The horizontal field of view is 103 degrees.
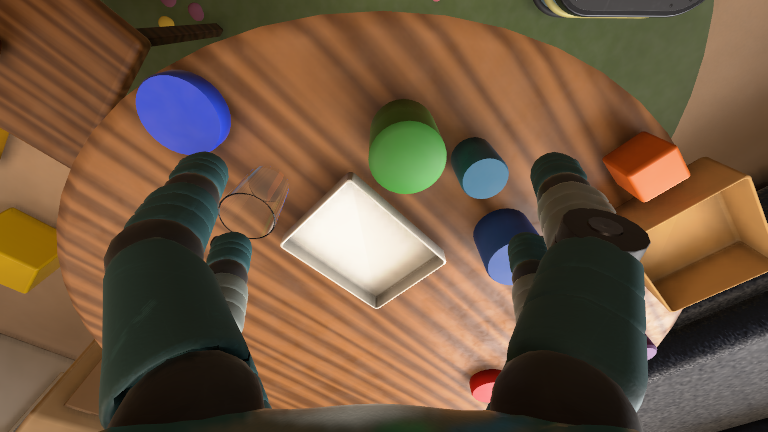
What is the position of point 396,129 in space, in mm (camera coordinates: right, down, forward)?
(13, -89, 313)

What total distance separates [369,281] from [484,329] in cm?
28.5

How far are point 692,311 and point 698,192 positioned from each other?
46.84 inches

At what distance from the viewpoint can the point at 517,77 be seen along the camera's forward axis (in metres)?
0.378

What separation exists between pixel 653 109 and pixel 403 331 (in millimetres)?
1288

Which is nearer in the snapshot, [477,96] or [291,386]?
[477,96]

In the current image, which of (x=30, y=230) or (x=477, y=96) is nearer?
(x=477, y=96)

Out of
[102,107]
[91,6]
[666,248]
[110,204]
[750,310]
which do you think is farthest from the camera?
[750,310]

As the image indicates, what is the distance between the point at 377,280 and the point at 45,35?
2.729 feet

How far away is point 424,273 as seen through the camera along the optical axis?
1.735ft

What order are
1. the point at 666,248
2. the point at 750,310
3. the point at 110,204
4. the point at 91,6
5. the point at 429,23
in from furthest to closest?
1. the point at 750,310
2. the point at 91,6
3. the point at 666,248
4. the point at 110,204
5. the point at 429,23

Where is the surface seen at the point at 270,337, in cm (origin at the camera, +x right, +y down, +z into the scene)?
(-24.7, 26.5, 66.5)

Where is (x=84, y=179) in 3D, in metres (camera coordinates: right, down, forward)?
(-0.442, -0.054, 0.451)

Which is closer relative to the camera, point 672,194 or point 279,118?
point 279,118

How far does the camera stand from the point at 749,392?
4.258ft

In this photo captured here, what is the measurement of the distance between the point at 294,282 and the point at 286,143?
272 mm

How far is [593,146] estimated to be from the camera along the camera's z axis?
42.9 centimetres

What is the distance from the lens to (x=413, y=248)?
0.524 meters

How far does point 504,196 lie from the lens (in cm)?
47.2

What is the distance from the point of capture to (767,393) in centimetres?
130.4

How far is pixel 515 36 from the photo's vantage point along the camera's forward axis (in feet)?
1.181

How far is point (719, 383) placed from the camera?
1.255 metres
